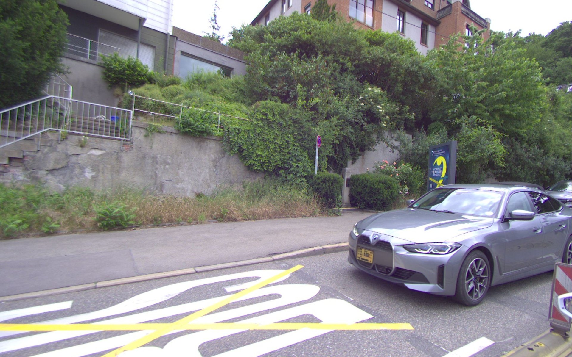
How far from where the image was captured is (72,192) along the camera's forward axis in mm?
7465

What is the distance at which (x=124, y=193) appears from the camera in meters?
7.63

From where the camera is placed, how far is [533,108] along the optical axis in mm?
15476

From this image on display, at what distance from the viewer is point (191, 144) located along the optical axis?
969cm

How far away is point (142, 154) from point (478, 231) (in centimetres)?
858

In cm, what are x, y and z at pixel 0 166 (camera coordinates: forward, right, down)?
(702, -688, -33)

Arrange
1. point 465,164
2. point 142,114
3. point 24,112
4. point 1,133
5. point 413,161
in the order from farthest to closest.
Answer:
point 413,161, point 465,164, point 142,114, point 24,112, point 1,133

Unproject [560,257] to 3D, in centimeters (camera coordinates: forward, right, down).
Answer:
(497, 461, 125)

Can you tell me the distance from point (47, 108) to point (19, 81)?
5.20ft

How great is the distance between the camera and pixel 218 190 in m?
10.0

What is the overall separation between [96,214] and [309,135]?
7398mm

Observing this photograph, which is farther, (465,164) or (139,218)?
(465,164)

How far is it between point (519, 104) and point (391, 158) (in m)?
6.68

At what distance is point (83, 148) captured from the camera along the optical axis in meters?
7.97

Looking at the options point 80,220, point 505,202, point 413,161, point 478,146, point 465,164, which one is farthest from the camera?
point 413,161

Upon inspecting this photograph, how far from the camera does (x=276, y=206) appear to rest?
9324 mm

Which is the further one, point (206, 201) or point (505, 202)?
point (206, 201)

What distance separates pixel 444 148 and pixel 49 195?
1179 centimetres

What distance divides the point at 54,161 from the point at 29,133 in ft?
2.65

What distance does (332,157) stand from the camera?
14068mm

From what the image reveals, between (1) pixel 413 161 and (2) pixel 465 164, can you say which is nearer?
(2) pixel 465 164

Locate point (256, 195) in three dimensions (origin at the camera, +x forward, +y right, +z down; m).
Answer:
(9.57, -1.05, 0.47)

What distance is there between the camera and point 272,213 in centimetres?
918
